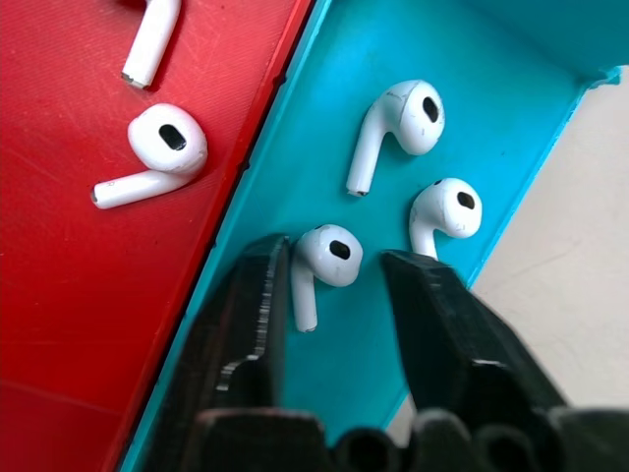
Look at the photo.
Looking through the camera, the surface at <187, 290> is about 0.08 meters away.
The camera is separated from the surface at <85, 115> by 0.09 meters.
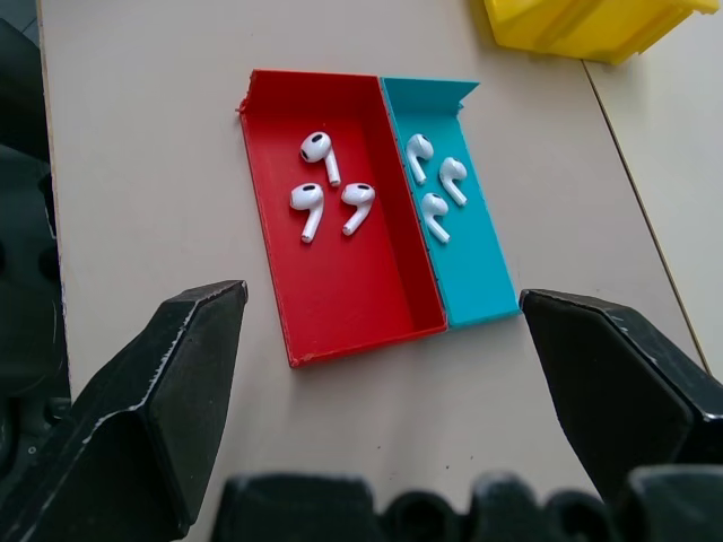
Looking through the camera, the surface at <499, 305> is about 0.27 meters away.
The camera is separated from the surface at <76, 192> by 0.20 meters.
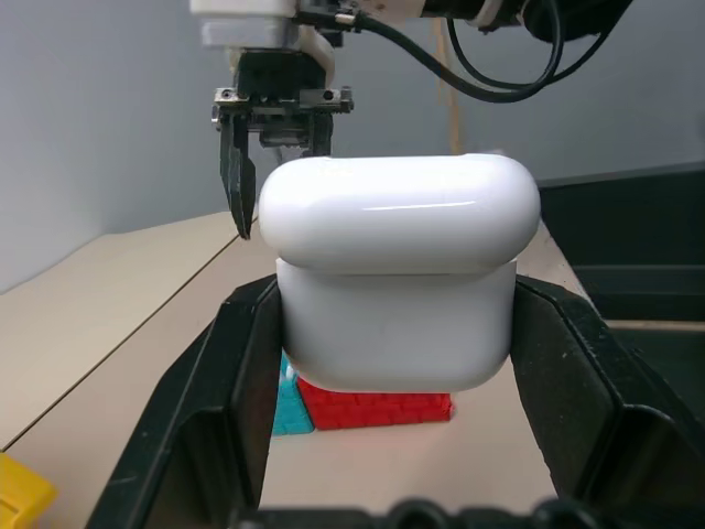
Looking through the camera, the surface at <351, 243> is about 0.07 meters away.
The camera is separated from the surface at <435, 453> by 0.19 meters.
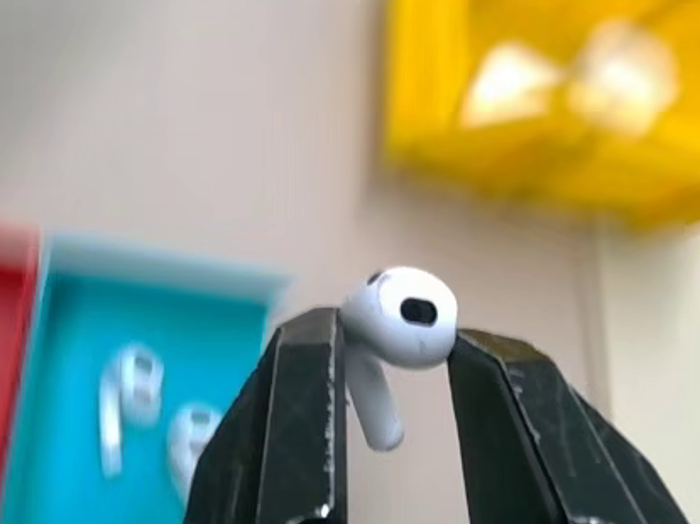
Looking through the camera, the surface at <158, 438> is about 0.20 meters away.
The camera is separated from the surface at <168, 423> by 0.20 meters.
